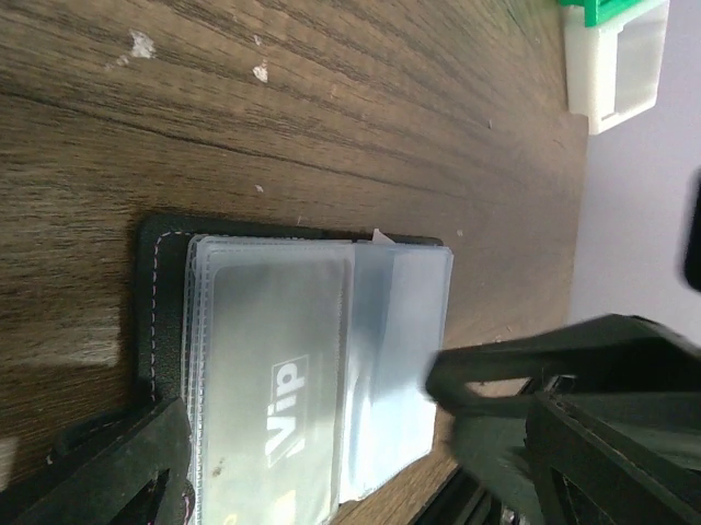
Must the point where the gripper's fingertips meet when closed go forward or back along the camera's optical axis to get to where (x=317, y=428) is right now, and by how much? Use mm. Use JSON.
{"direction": "forward", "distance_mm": 42}

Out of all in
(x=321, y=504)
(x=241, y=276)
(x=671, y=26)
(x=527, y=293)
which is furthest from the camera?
(x=671, y=26)

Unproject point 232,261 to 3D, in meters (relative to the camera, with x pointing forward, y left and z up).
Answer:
(0.104, 0.030, 0.001)

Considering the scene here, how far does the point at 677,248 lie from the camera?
606 millimetres

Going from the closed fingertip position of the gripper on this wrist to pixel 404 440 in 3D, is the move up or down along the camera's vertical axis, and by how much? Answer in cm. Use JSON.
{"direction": "down", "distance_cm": 4.0}

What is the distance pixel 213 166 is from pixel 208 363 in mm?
48

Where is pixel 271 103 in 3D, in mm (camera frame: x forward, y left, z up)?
(118, 23, 45)

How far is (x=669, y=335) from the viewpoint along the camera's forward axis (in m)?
0.147

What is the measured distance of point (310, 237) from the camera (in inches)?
5.41

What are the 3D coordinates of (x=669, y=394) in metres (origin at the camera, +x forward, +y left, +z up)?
(0.110, -0.082, -0.033)

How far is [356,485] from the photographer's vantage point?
16.1 cm

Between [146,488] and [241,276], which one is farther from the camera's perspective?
[241,276]

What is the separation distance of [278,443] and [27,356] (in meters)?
0.069

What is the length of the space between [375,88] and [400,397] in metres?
0.123

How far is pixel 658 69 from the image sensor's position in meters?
0.454

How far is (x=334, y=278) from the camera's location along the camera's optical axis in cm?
13.7

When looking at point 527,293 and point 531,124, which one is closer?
point 531,124

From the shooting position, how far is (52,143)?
0.076m

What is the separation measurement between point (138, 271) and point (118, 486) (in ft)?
0.136

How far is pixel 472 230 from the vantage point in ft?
0.855

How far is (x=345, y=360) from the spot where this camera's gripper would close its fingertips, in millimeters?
51

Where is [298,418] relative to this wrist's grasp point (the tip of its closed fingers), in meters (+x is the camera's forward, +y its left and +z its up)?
(0.034, 0.018, -0.011)

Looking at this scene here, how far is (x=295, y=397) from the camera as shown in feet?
0.417

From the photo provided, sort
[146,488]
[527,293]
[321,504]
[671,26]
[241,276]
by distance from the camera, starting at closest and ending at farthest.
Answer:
[146,488] → [241,276] → [321,504] → [527,293] → [671,26]

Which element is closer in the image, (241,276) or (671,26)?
(241,276)

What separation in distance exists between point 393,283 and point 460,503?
0.746 ft

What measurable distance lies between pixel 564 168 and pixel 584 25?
161 millimetres
